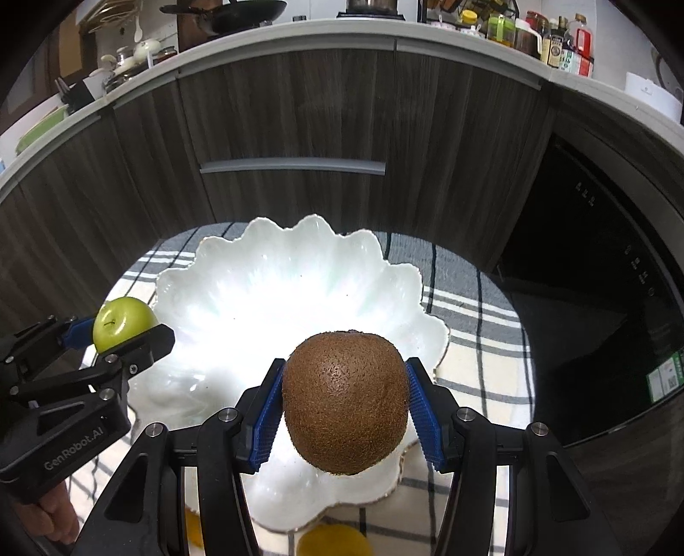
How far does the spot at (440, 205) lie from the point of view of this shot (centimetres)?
68.1
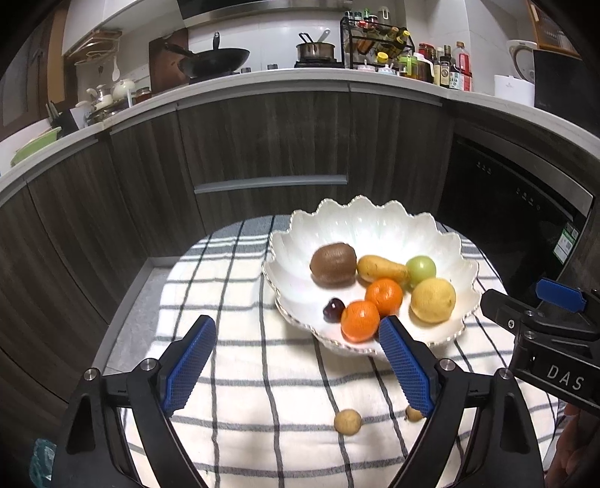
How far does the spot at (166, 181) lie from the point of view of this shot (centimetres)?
77.2
